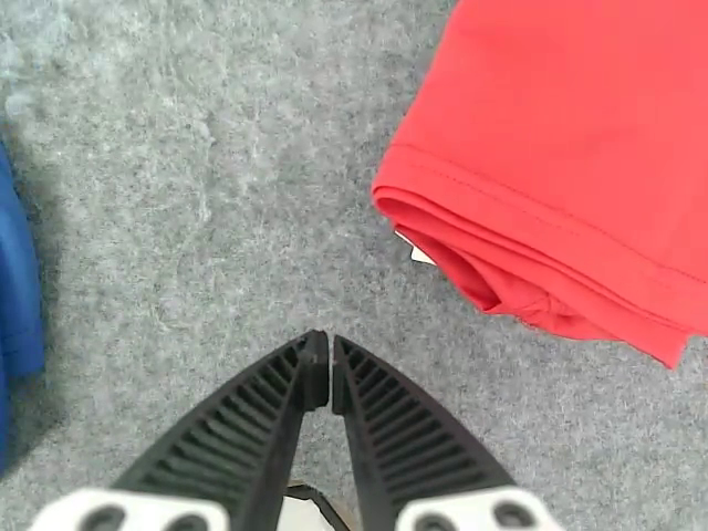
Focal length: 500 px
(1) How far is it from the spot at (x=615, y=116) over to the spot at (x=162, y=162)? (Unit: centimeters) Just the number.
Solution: 19.0
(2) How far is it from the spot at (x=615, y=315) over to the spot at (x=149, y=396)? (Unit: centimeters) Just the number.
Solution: 19.8
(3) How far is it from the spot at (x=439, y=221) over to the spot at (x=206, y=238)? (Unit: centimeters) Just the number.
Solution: 11.6
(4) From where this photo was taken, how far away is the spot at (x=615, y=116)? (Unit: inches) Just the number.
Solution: 7.1
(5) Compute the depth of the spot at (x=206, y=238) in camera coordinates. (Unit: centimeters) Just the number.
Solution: 23.1
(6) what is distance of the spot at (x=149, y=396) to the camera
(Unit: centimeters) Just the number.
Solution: 22.8
